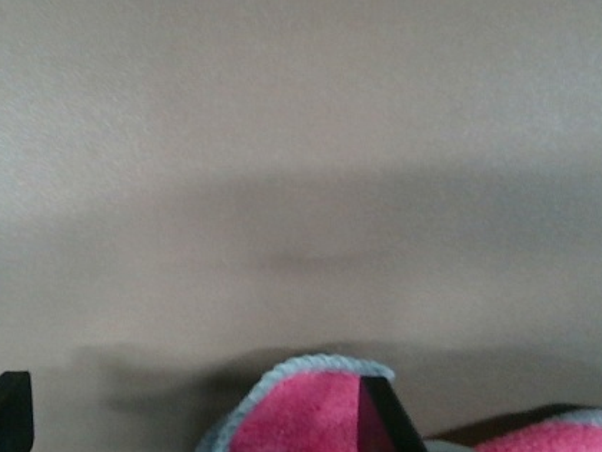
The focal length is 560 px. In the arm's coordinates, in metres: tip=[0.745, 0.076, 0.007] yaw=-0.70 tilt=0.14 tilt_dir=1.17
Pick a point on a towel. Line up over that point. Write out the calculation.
Towel: pixel (306, 446)
Going straight down, the gripper lands at: (203, 375)
Offset right in the picture ~ 0.032 m
Offset up in the picture ~ -0.019 m
Picture right, in the arm's axes = (cos(yaw), sin(yaw)) = (cos(-0.70), sin(-0.70)) = (0.765, -0.644)
Picture up, in the arm's axes = (-sin(yaw), cos(yaw)) = (0.644, 0.765)
Move = offset right * picture right + offset up * picture up = 0.032 * (0.765, -0.644) + (-0.019) * (0.644, 0.765) = (0.012, -0.035) m
Target = tip + move = (0.745, 0.076) + (0.012, -0.035) = (0.757, 0.041) m
Length of the move = sqrt(0.012**2 + (-0.035)**2) = 0.037 m
Already lined up (within 0.02 m)? 0.037 >= 0.02, so no
